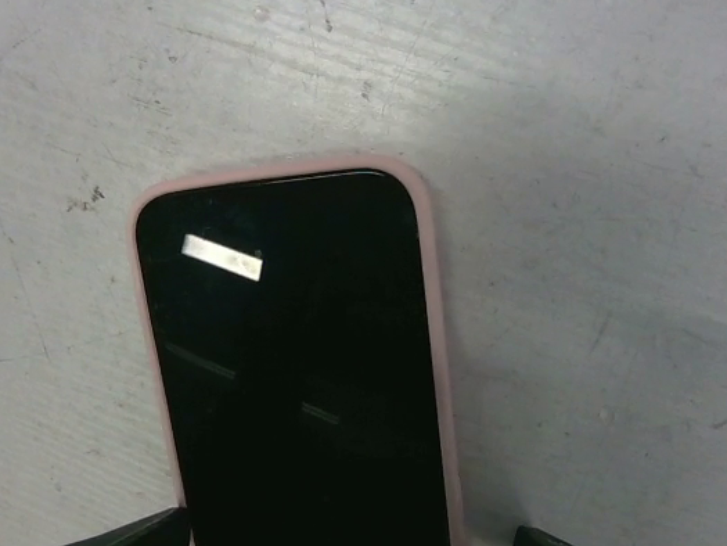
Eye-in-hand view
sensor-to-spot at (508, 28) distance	103 mm.
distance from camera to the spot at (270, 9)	106 mm.
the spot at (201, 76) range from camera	115 mm.
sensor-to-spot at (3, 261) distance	151 mm.
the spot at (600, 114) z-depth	110 mm.
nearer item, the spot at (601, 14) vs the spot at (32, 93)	The spot at (601, 14).
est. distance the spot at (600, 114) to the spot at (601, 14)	19 mm.
